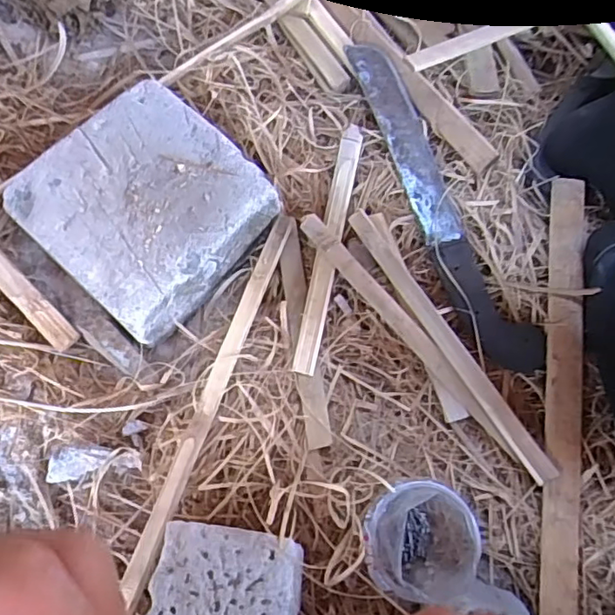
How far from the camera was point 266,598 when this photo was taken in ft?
1.41

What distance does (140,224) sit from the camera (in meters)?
0.54

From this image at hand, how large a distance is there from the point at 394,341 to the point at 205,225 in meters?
0.21

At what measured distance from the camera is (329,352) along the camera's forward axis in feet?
1.86

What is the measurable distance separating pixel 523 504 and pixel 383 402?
15.1cm

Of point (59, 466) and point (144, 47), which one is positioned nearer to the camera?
point (59, 466)

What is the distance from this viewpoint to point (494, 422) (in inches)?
19.43

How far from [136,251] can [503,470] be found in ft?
1.28

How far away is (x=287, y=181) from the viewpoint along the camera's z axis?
0.62 m

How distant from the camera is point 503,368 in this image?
1.745 feet

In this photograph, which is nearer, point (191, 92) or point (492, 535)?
point (492, 535)

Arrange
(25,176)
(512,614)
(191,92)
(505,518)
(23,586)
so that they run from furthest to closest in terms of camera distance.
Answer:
(191,92) → (25,176) → (505,518) → (512,614) → (23,586)

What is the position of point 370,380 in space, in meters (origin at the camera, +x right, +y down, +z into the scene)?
(0.062, 0.072, 0.563)

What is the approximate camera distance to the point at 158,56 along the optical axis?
0.72m

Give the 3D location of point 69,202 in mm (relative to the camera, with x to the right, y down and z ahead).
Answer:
(-226, -99, 542)

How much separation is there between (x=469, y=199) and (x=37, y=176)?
16.74 inches

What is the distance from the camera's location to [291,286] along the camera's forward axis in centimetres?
57.8

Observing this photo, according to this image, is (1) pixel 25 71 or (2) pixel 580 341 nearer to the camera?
(2) pixel 580 341

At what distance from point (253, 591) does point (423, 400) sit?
0.23m

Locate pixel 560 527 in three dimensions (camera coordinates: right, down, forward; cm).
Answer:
(21.0, 18.2, 47.4)

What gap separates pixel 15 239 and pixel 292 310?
31.6 centimetres

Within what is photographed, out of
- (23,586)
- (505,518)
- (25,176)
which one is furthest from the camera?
(25,176)

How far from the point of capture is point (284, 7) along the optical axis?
2.161 ft
